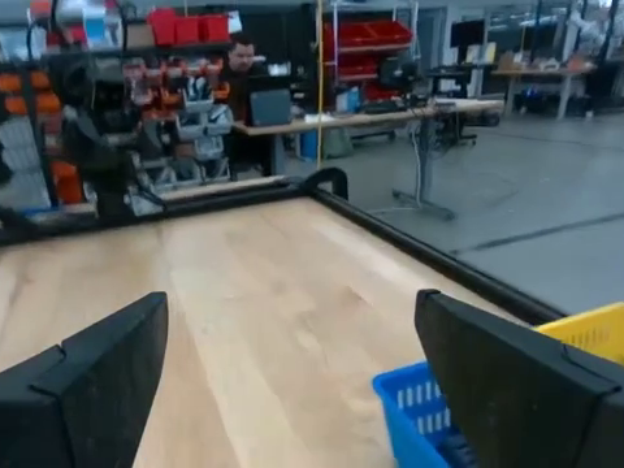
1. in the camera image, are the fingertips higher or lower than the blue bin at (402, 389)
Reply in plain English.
In the camera image, the fingertips appear higher than the blue bin at (402, 389).
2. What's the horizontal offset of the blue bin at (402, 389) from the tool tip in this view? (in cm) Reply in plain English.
Lining my fingers up with the blue bin at (402, 389) takes a sideways move of 8.5 centimetres right.
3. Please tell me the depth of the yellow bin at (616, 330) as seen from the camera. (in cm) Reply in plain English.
The yellow bin at (616, 330) sits 31.0 centimetres from the camera.
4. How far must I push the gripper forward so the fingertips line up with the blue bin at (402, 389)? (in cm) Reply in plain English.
Along the tool axis, the blue bin at (402, 389) sits beyond the tool tip by 11.9 centimetres.
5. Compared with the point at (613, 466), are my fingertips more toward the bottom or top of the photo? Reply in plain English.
The fingertips are closer to the top edge than the point at (613, 466).
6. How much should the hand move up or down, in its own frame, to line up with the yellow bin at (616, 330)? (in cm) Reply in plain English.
The TCP, moving up or down in the gripper's frame to center on the yellow bin at (616, 330), needs to go 11.9 centimetres down.
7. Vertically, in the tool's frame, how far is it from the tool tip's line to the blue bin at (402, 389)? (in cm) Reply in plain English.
In the wrist view, the vertical jog that puts the tool tip in line with the blue bin at (402, 389) is 12.9 centimetres down.
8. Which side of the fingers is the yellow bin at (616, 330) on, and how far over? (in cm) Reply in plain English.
The TCP must translate sideways to align with the yellow bin at (616, 330), by 26.2 centimetres right.
